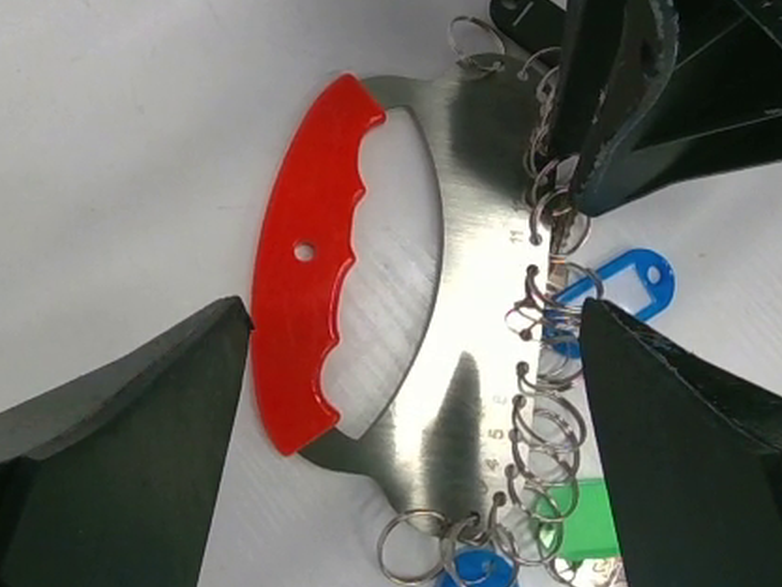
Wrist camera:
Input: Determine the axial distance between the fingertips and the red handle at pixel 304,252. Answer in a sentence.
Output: For the fingertips to be even with the red handle at pixel 304,252, the arm must advance 5.4 centimeters.
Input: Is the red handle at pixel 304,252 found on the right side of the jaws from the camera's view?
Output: No.
